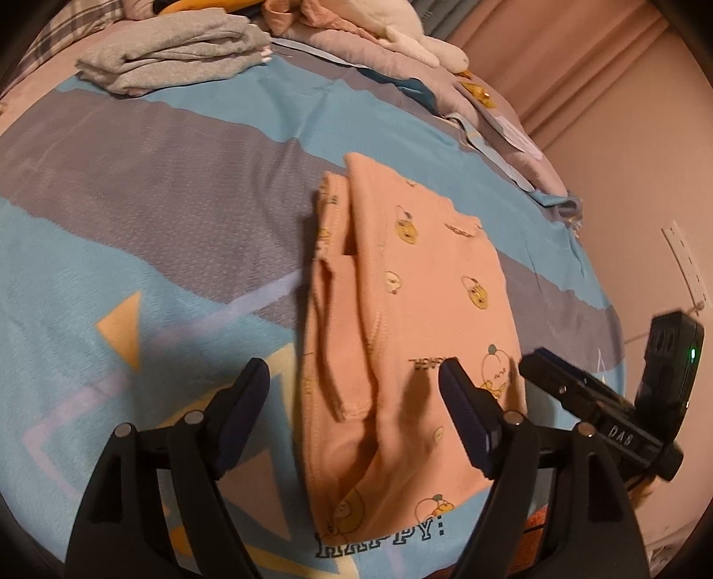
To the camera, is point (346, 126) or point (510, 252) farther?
point (510, 252)

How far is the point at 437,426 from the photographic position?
0.12m

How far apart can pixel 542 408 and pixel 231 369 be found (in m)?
0.29

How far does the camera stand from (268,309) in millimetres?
139

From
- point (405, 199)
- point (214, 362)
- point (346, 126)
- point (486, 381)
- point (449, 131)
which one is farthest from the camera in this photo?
point (449, 131)

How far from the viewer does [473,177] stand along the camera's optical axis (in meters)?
0.39

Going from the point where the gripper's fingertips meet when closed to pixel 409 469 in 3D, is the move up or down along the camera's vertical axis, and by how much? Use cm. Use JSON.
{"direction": "down", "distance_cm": 4.5}

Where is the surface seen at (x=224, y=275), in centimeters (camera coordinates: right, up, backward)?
(-7.1, 0.9, -13.5)

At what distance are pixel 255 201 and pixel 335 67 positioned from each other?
42.0 centimetres

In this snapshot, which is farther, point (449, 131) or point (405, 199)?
point (449, 131)

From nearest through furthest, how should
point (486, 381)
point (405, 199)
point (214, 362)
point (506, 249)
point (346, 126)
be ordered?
point (214, 362) → point (486, 381) → point (405, 199) → point (346, 126) → point (506, 249)

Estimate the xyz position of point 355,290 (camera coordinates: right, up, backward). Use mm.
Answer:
(-1, 1, -134)

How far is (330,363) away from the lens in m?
0.12

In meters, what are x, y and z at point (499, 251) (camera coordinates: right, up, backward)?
(0.181, 0.051, -0.314)

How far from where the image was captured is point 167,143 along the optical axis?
0.15 m

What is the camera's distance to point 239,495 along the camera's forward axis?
0.286ft

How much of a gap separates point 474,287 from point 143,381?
8.23 inches

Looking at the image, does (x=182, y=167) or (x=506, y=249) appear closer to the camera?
(x=182, y=167)

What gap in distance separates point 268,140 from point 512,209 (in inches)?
16.38

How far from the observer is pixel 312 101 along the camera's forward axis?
26.1 centimetres

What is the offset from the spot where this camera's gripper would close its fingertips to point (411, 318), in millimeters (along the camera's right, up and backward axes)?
(28, 21, -10)

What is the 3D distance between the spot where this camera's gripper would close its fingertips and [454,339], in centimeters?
6.1

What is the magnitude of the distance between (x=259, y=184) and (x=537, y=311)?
13.50 inches

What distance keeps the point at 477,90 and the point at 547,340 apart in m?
0.80

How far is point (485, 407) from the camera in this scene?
7.7 centimetres

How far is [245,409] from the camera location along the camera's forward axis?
3.23 inches

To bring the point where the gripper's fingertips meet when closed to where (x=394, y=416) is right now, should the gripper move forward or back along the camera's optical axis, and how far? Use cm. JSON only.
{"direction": "back", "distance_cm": 1.8}
